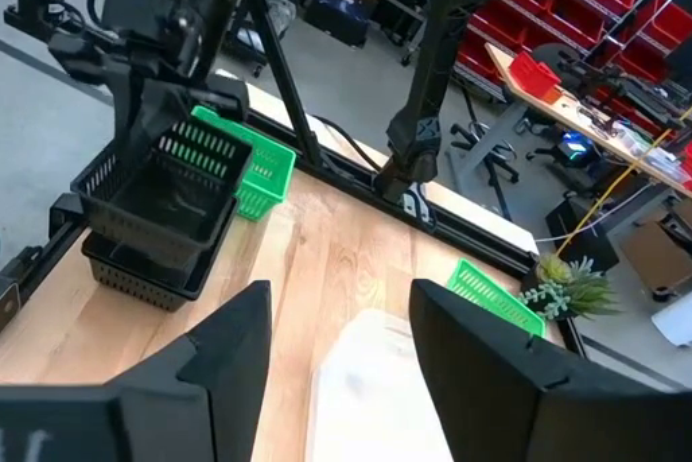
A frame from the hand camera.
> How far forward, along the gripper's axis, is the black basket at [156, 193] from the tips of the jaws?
0.368 metres more.
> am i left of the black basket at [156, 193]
No
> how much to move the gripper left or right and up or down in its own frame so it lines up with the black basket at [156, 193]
The gripper should go 0.167 metres to the left and 0.085 metres down.
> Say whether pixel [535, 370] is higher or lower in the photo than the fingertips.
Pixel [535, 370] is lower in the photo.
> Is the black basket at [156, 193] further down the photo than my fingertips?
No.
